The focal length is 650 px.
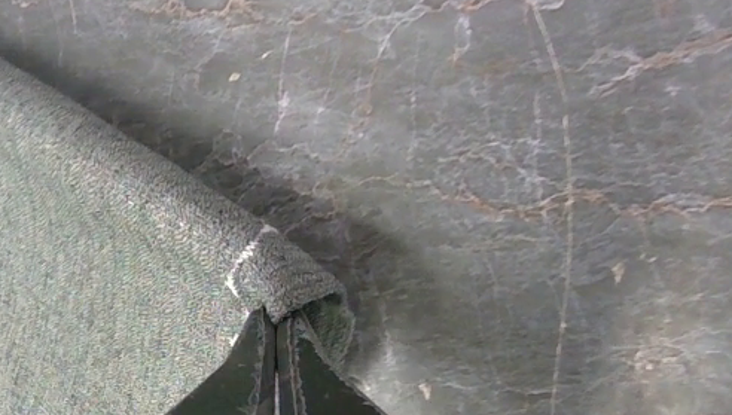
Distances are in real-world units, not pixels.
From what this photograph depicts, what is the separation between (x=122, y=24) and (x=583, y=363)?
176 mm

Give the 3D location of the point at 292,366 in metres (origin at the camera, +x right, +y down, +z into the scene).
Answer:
(-0.012, 0.026, 0.104)

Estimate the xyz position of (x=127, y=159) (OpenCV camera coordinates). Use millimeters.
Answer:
(-73, -15, 190)

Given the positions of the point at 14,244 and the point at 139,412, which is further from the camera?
the point at 14,244

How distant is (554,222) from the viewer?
16.9cm

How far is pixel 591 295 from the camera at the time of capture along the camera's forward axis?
6.52 inches

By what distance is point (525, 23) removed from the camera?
17.4cm

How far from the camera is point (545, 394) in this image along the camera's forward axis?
0.549 ft

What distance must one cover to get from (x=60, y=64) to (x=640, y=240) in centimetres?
19.3

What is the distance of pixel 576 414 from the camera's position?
0.165m

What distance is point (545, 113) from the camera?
17.1 centimetres

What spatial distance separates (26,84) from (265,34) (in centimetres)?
8.8

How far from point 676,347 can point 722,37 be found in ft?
0.237

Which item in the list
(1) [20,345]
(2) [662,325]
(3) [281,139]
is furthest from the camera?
(1) [20,345]

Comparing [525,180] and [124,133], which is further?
[124,133]

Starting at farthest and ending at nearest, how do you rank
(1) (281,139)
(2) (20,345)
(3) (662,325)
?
(2) (20,345)
(1) (281,139)
(3) (662,325)

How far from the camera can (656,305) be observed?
161 mm

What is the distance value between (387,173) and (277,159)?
34mm

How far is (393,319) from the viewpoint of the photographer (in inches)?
7.09

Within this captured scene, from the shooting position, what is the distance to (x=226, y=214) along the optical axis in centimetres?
17.3

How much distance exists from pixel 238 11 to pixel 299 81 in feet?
0.103

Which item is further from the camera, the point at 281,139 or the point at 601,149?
the point at 281,139

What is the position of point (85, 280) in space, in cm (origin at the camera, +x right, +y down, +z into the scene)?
(-9.7, 2.5, 21.1)
